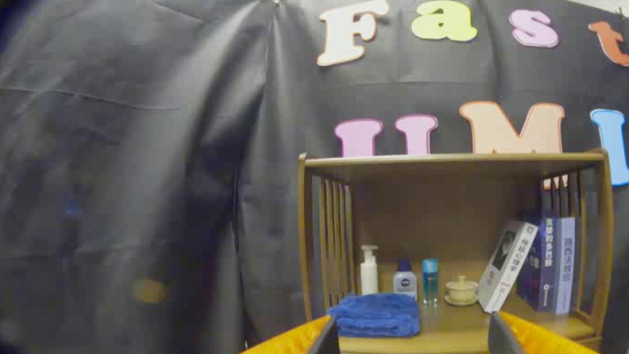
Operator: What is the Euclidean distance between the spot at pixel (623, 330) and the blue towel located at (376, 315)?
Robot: Around 98.0cm, point to point.
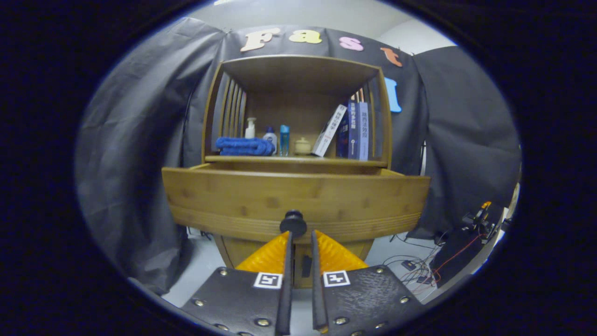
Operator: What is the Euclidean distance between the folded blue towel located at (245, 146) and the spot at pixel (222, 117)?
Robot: Around 17.8cm, point to point.
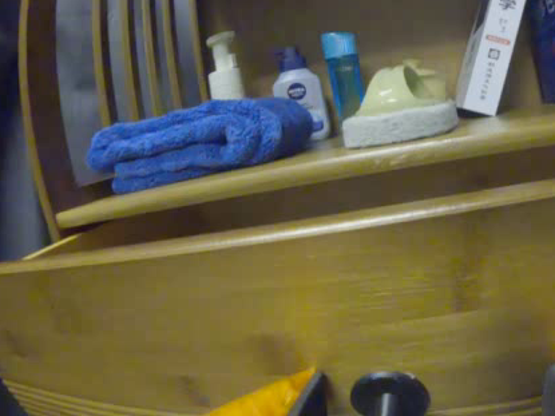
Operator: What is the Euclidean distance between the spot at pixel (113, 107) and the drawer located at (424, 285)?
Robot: Around 40.4cm, point to point.
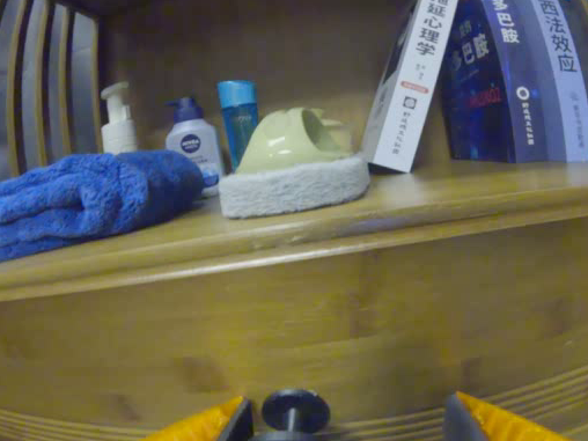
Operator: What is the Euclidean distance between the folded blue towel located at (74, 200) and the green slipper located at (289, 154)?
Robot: Around 14.0cm, point to point.
